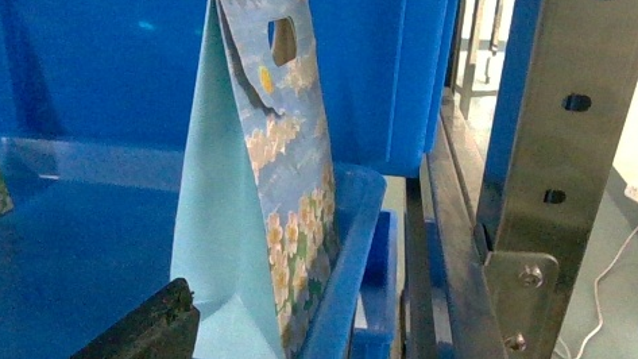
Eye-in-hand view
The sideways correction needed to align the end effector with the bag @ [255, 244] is 5.9 centimetres left.
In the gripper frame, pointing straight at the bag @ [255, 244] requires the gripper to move down.
